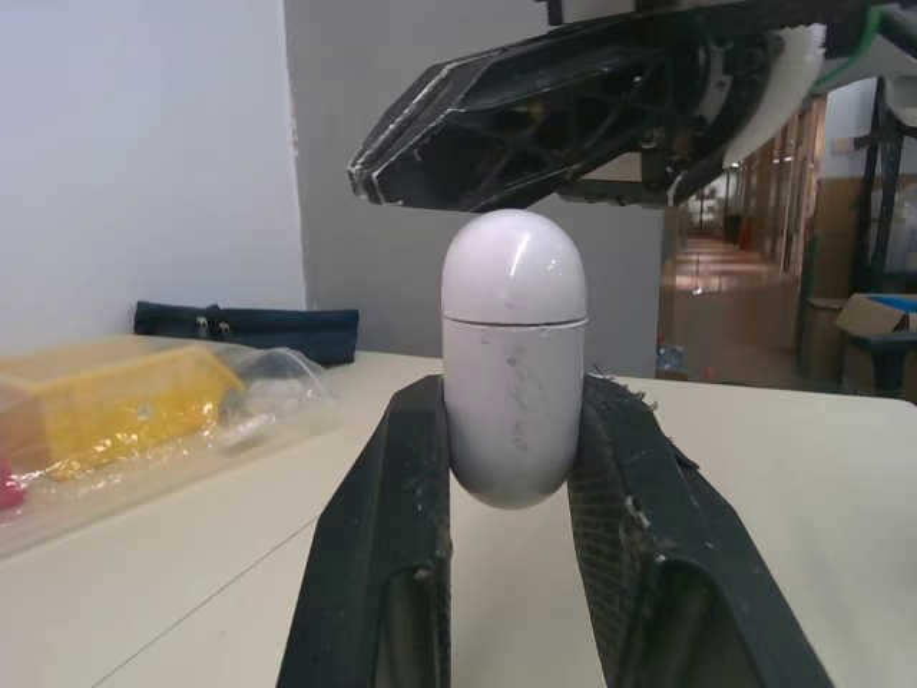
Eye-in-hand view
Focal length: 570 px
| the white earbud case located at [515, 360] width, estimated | 2 centimetres |
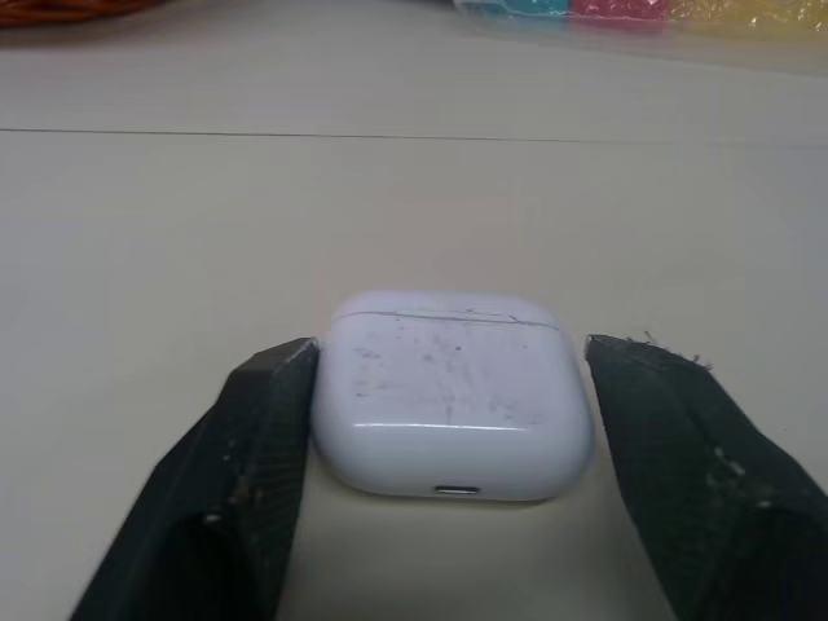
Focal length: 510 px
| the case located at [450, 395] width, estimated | 5 centimetres |
